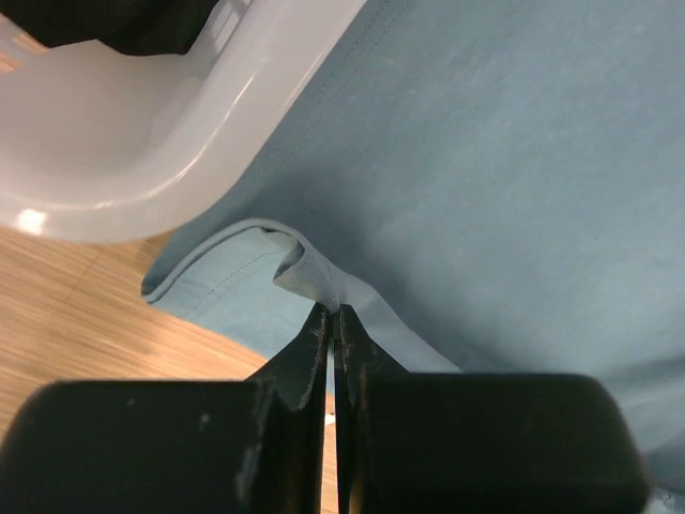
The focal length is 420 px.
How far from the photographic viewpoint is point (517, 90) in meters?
0.185

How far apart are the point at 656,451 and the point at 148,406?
461 mm

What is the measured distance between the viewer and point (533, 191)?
21.3 cm

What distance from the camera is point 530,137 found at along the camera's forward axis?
19.7 cm

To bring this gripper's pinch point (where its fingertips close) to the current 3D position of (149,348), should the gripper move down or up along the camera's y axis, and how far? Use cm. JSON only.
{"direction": "down", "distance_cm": 3.2}

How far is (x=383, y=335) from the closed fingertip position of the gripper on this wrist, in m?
0.086

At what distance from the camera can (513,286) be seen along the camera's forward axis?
0.802ft

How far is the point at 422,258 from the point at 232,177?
160 mm

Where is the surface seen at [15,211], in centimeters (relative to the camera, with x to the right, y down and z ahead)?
(-6.2, -0.9, 7.9)

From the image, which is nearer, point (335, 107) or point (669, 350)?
point (335, 107)

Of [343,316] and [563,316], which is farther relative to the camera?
[563,316]

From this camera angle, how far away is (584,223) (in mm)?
227

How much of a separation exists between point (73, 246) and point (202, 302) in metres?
0.066

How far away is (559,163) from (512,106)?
41 millimetres

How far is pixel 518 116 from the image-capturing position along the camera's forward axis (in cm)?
19.1

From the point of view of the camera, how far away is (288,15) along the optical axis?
6.7 cm

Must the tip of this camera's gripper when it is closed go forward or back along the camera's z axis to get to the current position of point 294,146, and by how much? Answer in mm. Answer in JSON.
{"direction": "forward", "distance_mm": 36}

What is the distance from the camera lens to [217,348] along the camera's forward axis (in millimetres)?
243

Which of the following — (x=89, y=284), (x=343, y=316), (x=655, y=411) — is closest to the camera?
(x=343, y=316)

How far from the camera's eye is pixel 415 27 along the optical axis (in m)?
0.167

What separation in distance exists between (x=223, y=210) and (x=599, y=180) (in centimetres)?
19.0

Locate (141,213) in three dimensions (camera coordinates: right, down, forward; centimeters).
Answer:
(-4.0, -0.9, 8.3)

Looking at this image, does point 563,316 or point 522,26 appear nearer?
point 522,26

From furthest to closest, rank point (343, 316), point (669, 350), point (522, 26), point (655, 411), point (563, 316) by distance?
point (655, 411) > point (669, 350) > point (563, 316) > point (522, 26) > point (343, 316)

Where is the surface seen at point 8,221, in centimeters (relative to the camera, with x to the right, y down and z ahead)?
(-6.4, -0.7, 7.9)

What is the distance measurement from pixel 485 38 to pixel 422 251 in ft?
0.337

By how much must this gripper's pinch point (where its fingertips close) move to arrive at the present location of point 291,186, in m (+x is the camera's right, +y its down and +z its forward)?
(-0.021, -0.052, 0.047)
